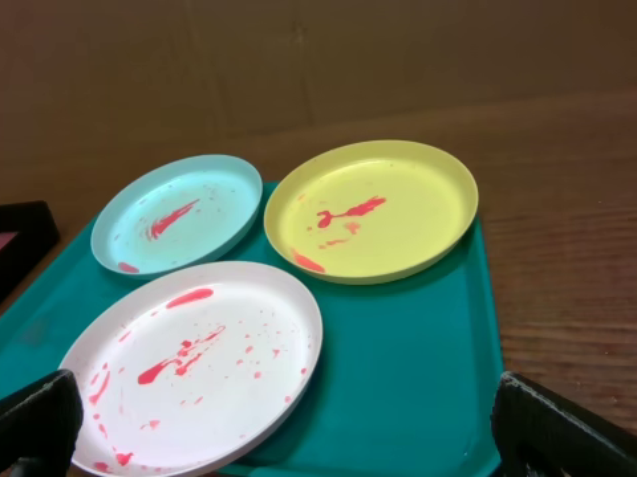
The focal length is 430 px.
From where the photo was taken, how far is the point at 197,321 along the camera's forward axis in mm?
331

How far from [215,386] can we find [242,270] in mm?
104

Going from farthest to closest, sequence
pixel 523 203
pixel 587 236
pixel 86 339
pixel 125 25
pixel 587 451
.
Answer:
pixel 125 25 → pixel 523 203 → pixel 587 236 → pixel 86 339 → pixel 587 451

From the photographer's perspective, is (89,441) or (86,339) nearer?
(89,441)

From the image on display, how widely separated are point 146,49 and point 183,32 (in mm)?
66

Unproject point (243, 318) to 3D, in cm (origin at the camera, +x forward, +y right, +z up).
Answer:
(32.3, -5.7, -6.1)

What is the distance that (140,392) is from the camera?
11.01 inches

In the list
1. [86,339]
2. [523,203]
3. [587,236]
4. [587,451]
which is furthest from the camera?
[523,203]

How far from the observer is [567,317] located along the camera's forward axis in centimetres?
29.2

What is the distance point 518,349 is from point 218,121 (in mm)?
523

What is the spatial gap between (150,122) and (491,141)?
1.629 ft

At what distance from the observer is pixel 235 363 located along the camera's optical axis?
0.949 ft

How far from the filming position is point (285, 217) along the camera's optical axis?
41.3cm

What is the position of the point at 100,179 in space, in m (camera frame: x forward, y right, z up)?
(0.618, -0.327, 0.089)

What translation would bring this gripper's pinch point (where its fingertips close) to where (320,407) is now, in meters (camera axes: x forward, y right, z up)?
(0.171, 0.009, -0.070)

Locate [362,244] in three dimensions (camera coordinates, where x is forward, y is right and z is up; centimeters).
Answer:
(36.8, 3.7, -0.5)

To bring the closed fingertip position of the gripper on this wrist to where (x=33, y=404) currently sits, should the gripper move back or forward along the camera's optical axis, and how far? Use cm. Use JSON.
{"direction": "back", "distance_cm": 2.0}

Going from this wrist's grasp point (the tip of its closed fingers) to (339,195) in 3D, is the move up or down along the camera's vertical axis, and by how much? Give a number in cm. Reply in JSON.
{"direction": "up", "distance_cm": 7.7}

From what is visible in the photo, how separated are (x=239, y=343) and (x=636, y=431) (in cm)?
23.0

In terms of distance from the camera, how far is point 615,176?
0.40m

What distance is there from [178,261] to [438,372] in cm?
24.8

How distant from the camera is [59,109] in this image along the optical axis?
2.218 ft

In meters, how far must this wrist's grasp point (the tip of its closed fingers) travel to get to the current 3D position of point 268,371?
0.19

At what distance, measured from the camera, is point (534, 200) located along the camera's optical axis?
393mm

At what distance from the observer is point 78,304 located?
38.7 centimetres

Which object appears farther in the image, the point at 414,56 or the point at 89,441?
the point at 414,56
